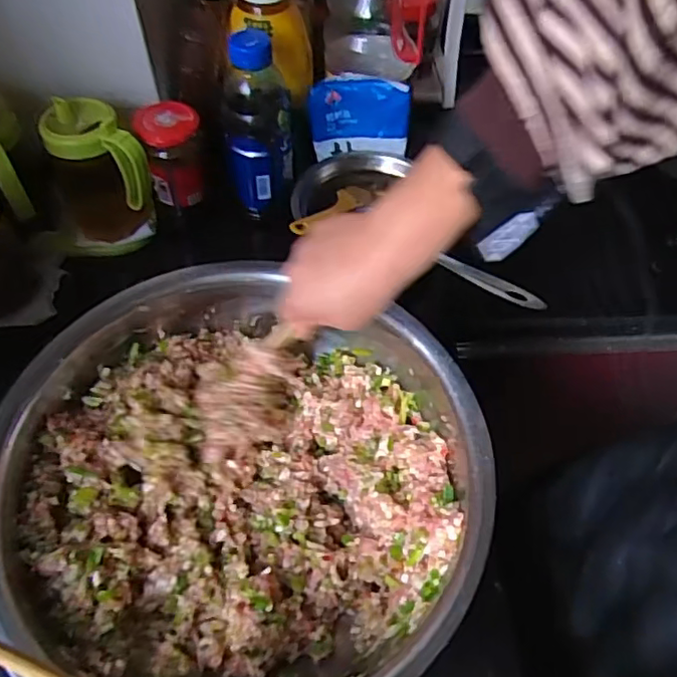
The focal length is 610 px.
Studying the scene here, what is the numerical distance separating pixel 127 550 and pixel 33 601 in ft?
0.210

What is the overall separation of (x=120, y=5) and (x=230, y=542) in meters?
0.538

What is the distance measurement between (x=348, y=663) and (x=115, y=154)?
48.9 cm

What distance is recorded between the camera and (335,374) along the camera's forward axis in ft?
1.834

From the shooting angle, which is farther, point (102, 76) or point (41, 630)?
point (102, 76)

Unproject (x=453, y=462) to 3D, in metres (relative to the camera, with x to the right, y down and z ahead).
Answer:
(0.090, 0.097, 0.475)

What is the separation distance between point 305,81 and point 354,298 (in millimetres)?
336

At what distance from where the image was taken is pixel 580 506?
20.93 inches

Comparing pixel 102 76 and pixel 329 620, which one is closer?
pixel 329 620

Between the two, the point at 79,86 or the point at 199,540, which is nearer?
the point at 199,540

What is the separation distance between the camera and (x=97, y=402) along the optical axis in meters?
0.495

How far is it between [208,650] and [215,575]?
0.164 ft

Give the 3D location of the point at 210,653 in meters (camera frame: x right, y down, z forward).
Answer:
(-0.087, 0.215, 0.413)

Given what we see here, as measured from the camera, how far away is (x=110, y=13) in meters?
0.627

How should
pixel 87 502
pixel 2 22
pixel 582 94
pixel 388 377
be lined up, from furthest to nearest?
pixel 2 22 → pixel 388 377 → pixel 87 502 → pixel 582 94

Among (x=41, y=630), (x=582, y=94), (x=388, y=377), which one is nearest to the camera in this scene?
(x=582, y=94)

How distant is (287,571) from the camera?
0.459 m

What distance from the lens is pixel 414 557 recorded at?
44.0 cm

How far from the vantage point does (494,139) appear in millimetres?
446

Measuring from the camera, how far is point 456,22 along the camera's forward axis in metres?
0.756

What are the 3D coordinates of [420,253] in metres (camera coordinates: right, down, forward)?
(0.056, -0.058, 0.417)

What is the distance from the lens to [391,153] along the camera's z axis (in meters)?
0.700

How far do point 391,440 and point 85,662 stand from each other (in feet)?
0.869
